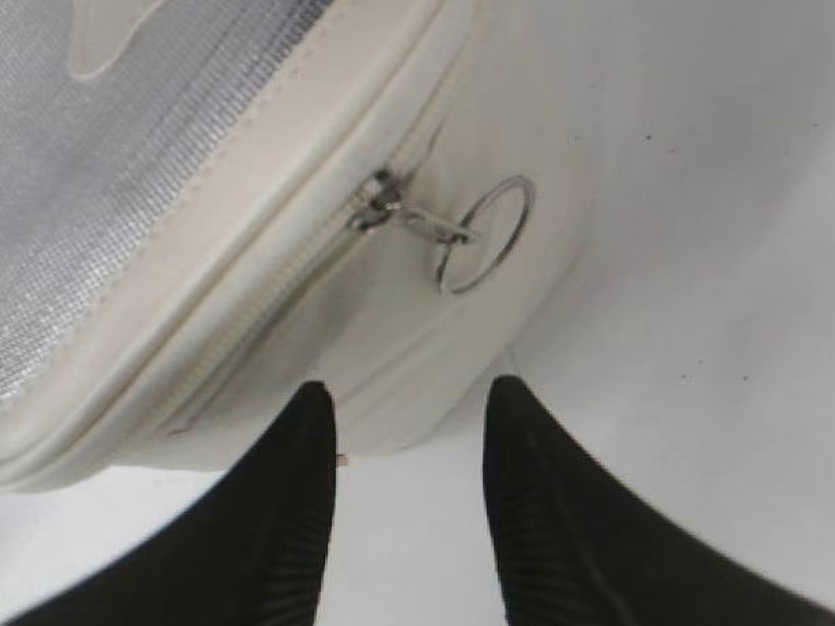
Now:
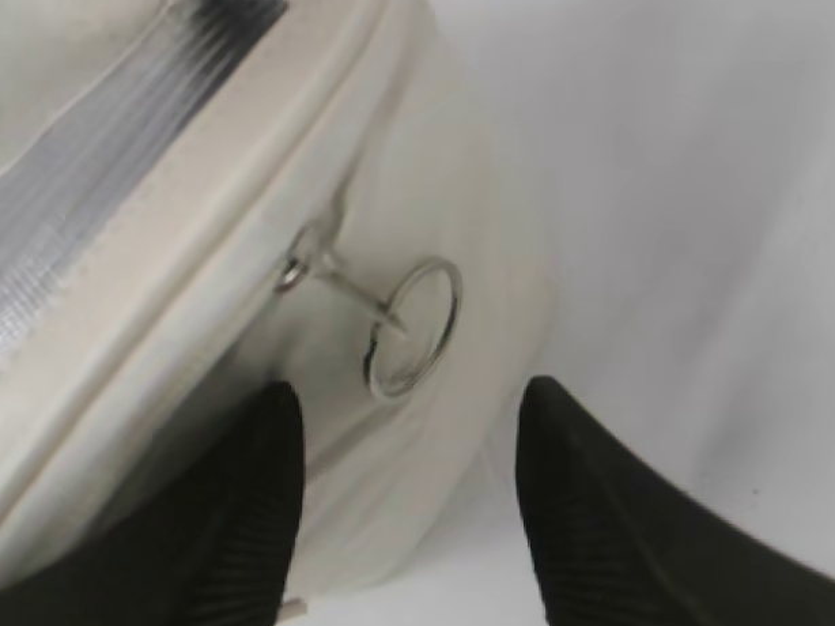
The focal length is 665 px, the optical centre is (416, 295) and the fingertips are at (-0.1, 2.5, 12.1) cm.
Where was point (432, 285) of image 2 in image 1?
[507, 201]
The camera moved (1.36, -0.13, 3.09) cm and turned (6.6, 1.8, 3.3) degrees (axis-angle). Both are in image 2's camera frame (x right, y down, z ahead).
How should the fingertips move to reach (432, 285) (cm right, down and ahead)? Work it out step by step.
In image 1: (507, 201)
Lens distortion: small
Without the rotation = (507, 201) rotated by (-6.6, -1.8, -3.3) degrees = (482, 274)
Parallax in x = 482 - 432 = 50 px
Pixels from centre = 482 - 416 = 66 px
Depth = (focal length · move right - pixels from centre · move ahead) / parallax = (665 · 1.36 - 66 · 3.09) / 50 = (904.4 - 203.94) / 50 = 700.46 / 50 = 14.0 cm
Right of the camera = (x - centre x) · depth / focal length = (432 - 416) · 14.0 / 665 = 0.3 cm
Down from the camera = (y - centre y) · depth / focal length = (285 - 295) · 14.0 / 665 = -0.2 cm
From the fingertips = (right, down, depth) - fingertips = (0.3, -0.2, 14.0) - (-0.1, 2.5, 12.1) = (0.4, -2.7, 1.9) cm
Between the fingers? no
